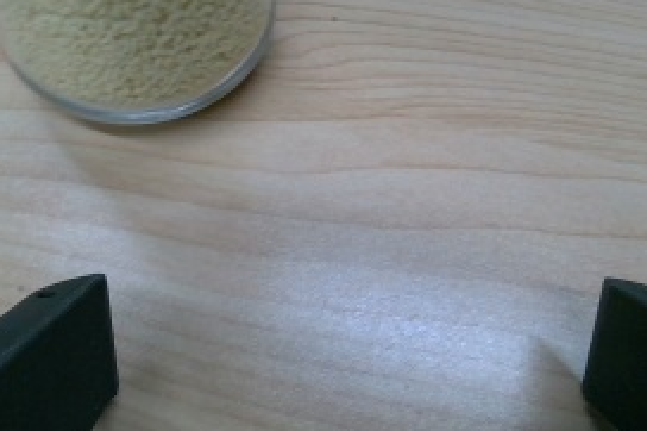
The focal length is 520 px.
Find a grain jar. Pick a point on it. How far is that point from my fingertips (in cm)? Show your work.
Where the fingertips would meet: pixel (344, 287), depth ≈ 11.2 cm
Grain jar: pixel (129, 36), depth ≈ 6.5 cm
Forward = object depth − fingertip depth = 6.5 − 11.2 = -4.7 cm
Right of the fingertips ≈ -3.1 cm
Down from the fingertips ≈ -3.4 cm
Distance = √(forward² + right² + down²) = √((-4.7)² + (-3.1)² + (-3.4)²) = 6.6 cm
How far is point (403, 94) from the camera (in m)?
0.09
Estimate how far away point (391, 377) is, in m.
0.06
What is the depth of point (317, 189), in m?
0.08
